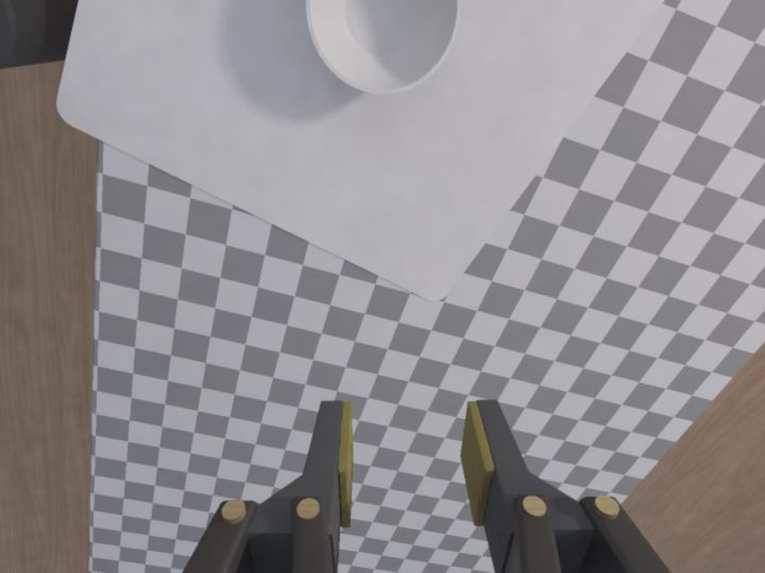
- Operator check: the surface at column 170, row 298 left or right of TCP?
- left
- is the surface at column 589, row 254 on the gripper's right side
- yes
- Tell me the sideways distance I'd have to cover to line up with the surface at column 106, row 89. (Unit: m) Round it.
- left 0.23 meters
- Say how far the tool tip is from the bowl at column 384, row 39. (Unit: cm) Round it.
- roughly 34 centimeters
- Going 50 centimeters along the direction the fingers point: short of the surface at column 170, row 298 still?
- no
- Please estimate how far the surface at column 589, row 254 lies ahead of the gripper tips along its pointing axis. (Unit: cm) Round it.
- roughly 34 centimeters
